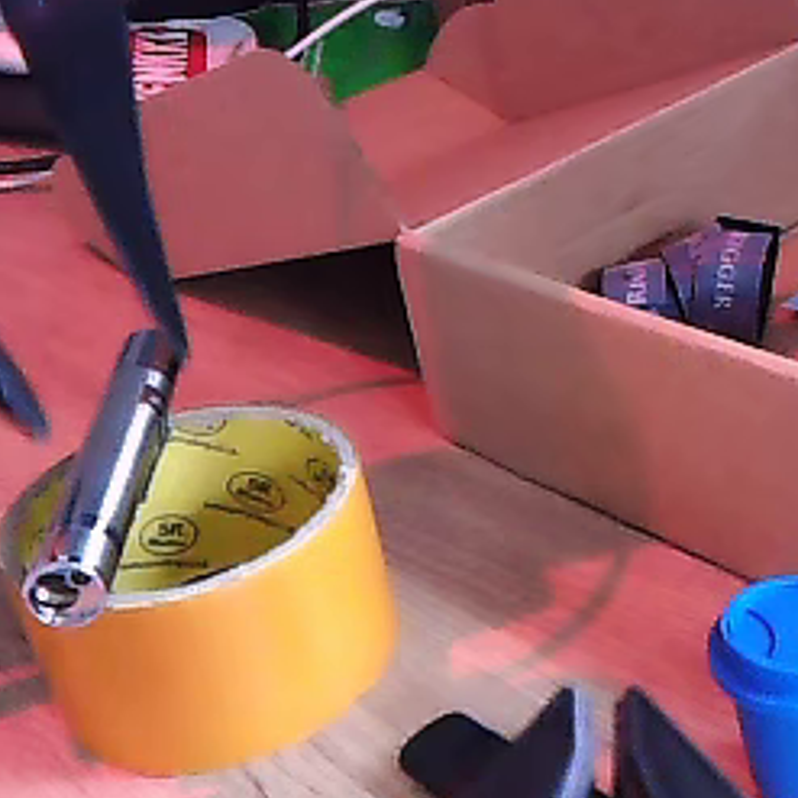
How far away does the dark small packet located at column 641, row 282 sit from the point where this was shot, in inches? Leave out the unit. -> 18.0
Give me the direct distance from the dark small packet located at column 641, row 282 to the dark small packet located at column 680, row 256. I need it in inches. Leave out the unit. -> 0.6
